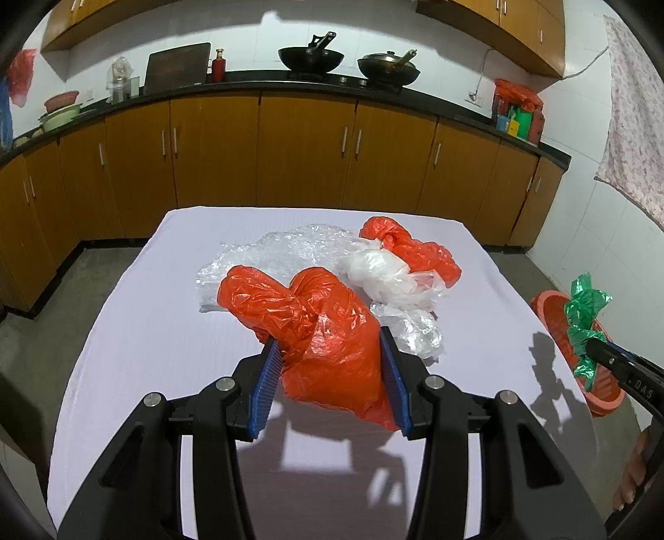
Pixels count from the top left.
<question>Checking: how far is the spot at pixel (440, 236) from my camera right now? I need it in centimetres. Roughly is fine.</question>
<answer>43 cm.</answer>
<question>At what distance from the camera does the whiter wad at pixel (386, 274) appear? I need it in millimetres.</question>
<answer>238 mm.</answer>
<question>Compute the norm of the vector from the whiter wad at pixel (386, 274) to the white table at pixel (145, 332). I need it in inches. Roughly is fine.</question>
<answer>10 in.</answer>
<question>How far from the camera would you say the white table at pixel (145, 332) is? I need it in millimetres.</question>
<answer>202 mm.</answer>
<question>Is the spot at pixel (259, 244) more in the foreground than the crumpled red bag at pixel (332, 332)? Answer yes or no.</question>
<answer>No.</answer>
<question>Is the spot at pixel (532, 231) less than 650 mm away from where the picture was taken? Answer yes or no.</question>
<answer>No.</answer>
